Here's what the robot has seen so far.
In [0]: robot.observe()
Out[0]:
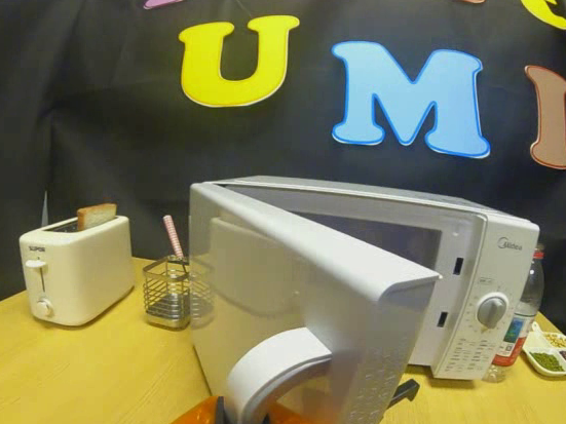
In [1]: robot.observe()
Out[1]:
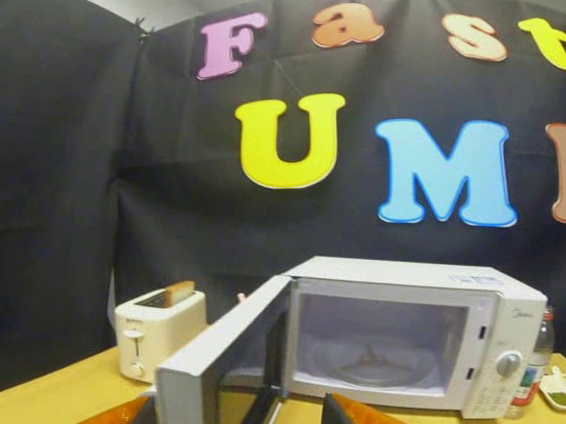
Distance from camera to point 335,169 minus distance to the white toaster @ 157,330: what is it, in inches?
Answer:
14.1
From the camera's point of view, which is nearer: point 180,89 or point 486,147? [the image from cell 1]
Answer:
point 486,147
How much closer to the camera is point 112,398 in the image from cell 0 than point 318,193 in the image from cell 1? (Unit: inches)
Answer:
23.0
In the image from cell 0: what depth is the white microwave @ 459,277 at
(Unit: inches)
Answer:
13.2
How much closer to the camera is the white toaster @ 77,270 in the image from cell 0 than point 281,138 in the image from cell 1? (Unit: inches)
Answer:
19.5
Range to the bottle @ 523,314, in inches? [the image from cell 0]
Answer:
12.5
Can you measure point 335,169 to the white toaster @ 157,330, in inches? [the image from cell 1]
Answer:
23.7
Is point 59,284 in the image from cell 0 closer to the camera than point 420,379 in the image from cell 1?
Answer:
yes
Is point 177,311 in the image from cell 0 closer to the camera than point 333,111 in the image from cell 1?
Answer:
yes
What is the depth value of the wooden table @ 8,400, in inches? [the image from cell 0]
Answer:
8.7
